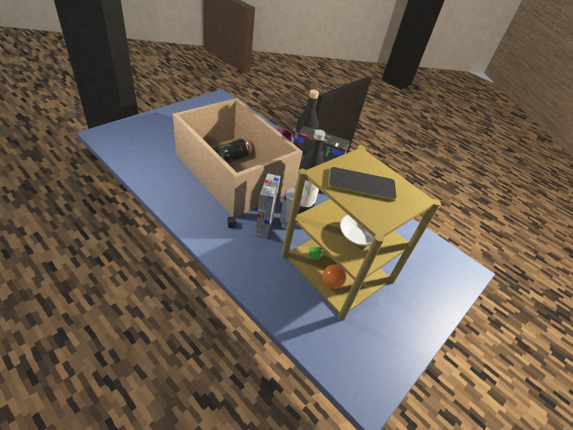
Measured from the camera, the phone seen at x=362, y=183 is 88.0 cm away.
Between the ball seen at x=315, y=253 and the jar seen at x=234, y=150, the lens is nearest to the ball.
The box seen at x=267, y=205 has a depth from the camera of 106.0 cm.
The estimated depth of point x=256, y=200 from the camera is 122.3 cm.
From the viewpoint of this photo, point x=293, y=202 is 95.9 cm away.
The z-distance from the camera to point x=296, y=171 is 126.9 cm.
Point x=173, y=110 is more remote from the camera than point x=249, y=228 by 41.8 cm.
